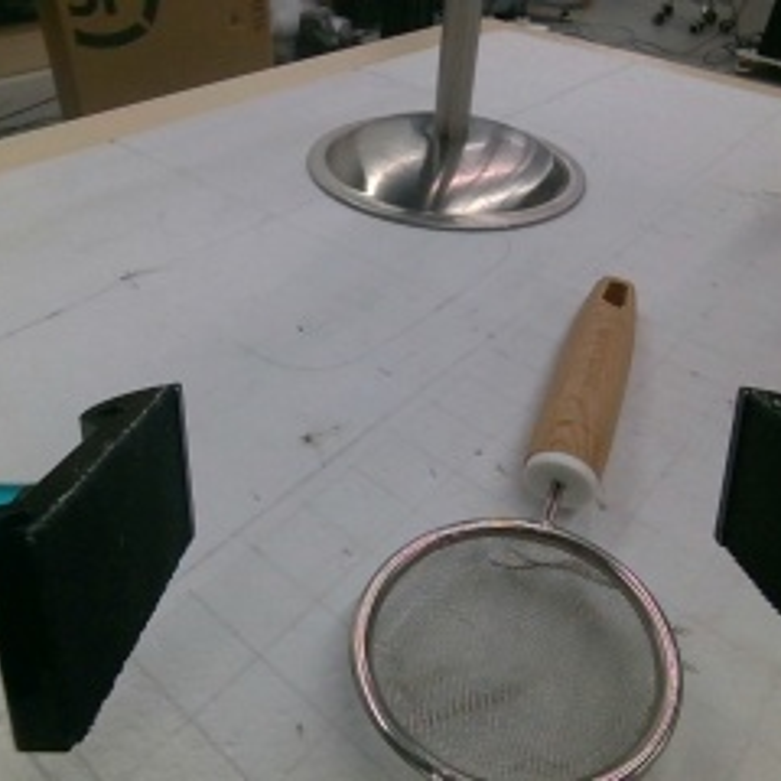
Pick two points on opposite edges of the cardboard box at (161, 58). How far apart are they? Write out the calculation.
True size ≈ 53.7 cm
Endpoints: (50, 58), (271, 58)
Size in pixels = 271 - 50 = 221 px
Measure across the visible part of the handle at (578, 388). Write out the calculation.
True size ≈ 2.1 cm
Endpoints: (555, 381), (621, 401)
Size in pixels = √((621 - 555)² + (401 - 381)²) = 69 px
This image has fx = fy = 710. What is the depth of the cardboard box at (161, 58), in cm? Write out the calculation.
Distance from the camera = focal length × true size / size in pixels = 710 × 53.7 / 221 = 172.5 cm
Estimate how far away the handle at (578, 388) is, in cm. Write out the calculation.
Distance from the camera = focal length × true size / size in pixels = 710 × 2.1 / 69 = 21.6 cm
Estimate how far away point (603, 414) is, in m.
0.209
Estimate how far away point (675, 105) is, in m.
0.491
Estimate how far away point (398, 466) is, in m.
0.212
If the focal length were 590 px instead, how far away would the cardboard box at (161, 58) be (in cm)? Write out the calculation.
Distance from the camera = focal length × true size / size in pixels = 590 × 53.7 / 221 = 143.4 cm
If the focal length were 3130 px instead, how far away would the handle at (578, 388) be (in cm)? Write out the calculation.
Distance from the camera = focal length × true size / size in pixels = 3130 × 2.1 / 69 = 95.3 cm
